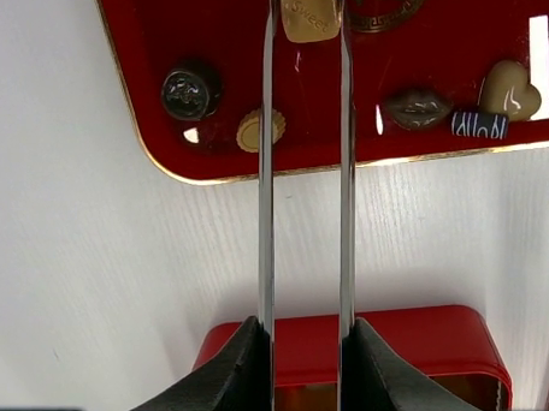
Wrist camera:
From the camera's view, which side of the gripper is the tan heart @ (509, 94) on, right or left? right
Suppose the tan heart moved straight down the image without any sideways drift. Would it end up in the right half of the frame? yes
